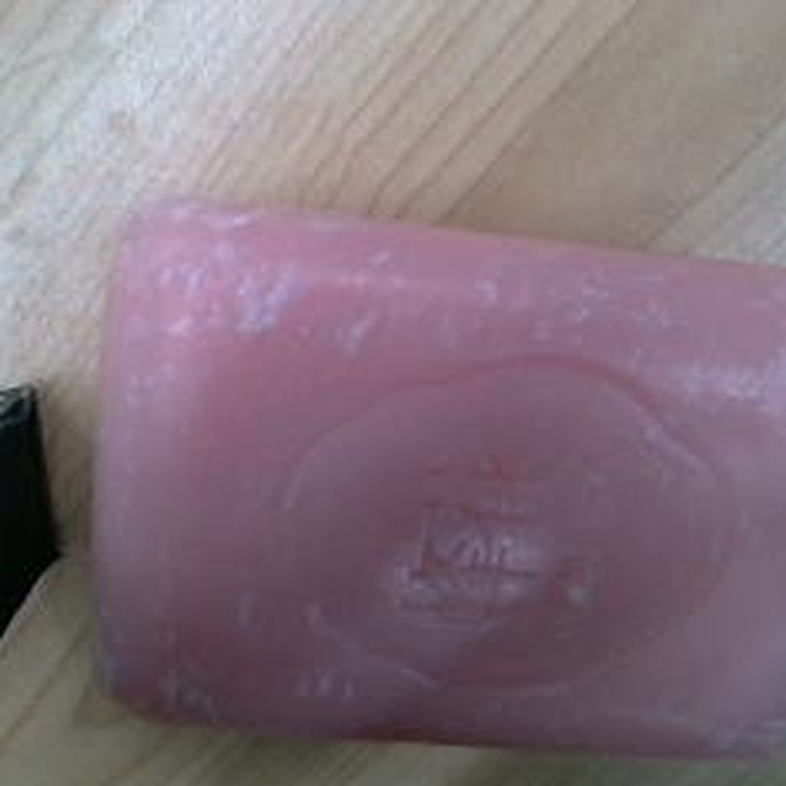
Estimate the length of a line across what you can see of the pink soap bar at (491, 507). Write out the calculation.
Real span ~ 4.4 cm
Opposite edges: (464, 740), (522, 242)
Span in the image = sqrt((522 - 464)**2 + (740 - 242)**2) = 501 px
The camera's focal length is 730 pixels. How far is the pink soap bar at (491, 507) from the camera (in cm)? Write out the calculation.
Distance = focal length * real span / span in the image = 730 * 4.4 / 501 = 6.4 cm
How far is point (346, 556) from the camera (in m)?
0.06
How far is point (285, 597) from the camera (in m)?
0.06
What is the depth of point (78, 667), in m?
0.10
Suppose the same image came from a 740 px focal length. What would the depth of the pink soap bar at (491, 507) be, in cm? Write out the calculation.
Distance = focal length * real span / span in the image = 740 * 4.4 / 501 = 6.5 cm
